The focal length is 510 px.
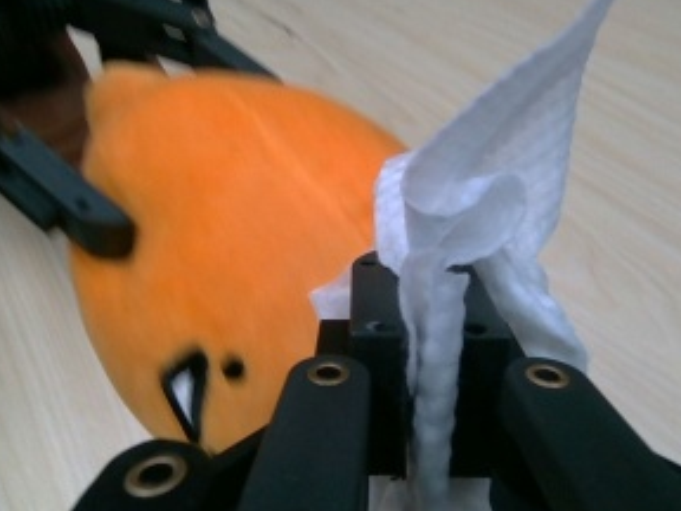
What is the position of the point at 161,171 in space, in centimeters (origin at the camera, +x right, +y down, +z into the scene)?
(-4.8, -2.3, 14.0)

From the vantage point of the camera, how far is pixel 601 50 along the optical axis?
1.101 feet

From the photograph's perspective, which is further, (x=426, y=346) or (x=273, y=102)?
(x=273, y=102)

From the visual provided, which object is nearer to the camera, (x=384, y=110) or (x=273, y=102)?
(x=273, y=102)

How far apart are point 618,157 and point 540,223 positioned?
0.21 m

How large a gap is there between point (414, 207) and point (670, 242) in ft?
0.64

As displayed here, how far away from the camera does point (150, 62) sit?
19.7 cm

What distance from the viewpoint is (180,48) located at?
7.15 inches

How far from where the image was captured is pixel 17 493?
0.610ft

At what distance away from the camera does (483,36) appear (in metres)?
0.36

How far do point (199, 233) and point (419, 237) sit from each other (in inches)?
2.18

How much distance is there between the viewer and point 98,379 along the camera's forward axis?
212mm

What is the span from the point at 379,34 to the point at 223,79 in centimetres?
26.4

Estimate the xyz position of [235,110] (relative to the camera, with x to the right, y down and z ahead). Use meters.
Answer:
(-0.027, -0.037, 0.131)

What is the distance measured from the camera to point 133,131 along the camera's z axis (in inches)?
5.70

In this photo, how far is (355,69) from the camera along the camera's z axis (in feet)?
1.13

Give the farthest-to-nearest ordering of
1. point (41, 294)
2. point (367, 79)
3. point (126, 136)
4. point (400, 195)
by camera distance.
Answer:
point (367, 79) → point (41, 294) → point (126, 136) → point (400, 195)

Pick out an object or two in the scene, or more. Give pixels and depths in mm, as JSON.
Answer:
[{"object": "plush", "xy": [221, 254], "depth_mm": 116}, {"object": "tissue", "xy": [495, 192], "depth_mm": 94}]
